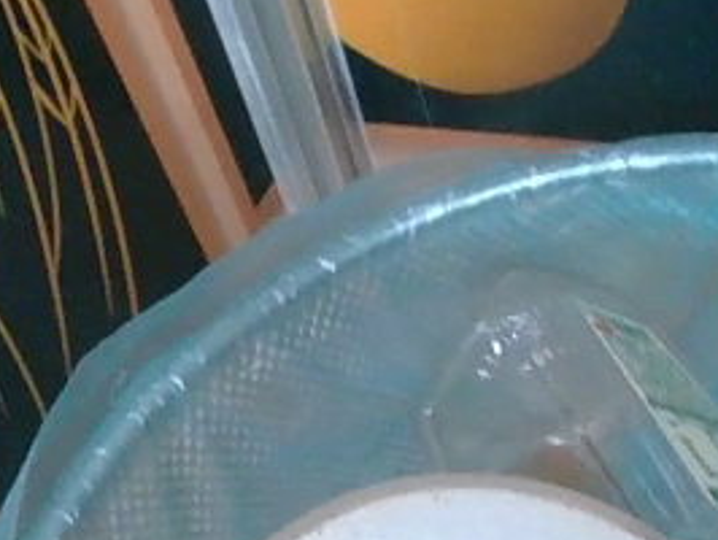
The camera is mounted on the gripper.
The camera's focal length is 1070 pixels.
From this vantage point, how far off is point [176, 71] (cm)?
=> That's 47.1 centimeters.
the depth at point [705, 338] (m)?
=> Estimated at 0.246 meters.
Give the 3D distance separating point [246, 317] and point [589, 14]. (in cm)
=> I get 27.9 centimeters.
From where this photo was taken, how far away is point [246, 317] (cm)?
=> The depth is 24.3 centimeters.
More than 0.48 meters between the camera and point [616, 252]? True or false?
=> false
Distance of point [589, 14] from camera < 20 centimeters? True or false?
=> false
